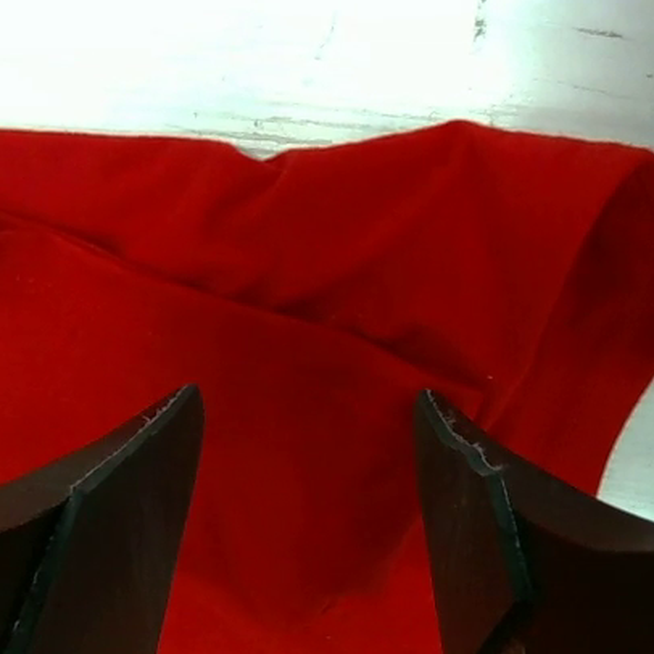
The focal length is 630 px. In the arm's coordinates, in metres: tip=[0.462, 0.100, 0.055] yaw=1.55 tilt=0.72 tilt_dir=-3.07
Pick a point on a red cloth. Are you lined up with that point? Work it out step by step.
Red cloth: pixel (82, 276)
Spot straight below the gripper: (315, 383)
Offset right in the picture ≈ -0.063 m
Offset up in the picture ≈ 0.028 m
Picture right, in the arm's axes = (cos(yaw), sin(yaw)) = (cos(1.55), sin(1.55)) = (0.021, 1.000)
Picture up, in the arm's axes = (-sin(yaw), cos(yaw)) = (-1.000, 0.021)
Move = offset right × picture right + offset up × picture up = -0.063 × (0.021, 1.000) + 0.028 × (-1.000, 0.021) = (-0.029, -0.062) m
Target = tip + move = (0.462, 0.100) + (-0.029, -0.062) = (0.433, 0.038) m
Length of the move = √((-0.029)² + (-0.062)²) = 0.068 m
Lined up (within 0.02 m)? 0.068 ≥ 0.02, so no
